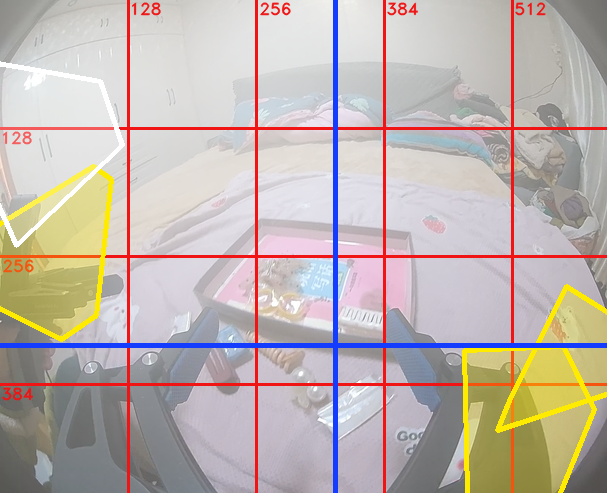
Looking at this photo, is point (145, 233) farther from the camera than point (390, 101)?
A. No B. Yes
A

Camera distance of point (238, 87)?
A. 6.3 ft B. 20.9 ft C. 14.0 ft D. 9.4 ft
A

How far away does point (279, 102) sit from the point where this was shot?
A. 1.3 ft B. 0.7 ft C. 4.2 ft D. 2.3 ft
C

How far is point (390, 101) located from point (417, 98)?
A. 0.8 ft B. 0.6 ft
A

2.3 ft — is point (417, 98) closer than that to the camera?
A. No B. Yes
A

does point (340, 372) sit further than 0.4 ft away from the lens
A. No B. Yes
B

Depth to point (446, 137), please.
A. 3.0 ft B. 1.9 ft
A

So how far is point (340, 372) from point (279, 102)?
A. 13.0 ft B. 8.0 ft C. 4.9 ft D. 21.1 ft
C

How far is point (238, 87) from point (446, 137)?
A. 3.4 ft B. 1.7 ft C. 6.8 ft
C

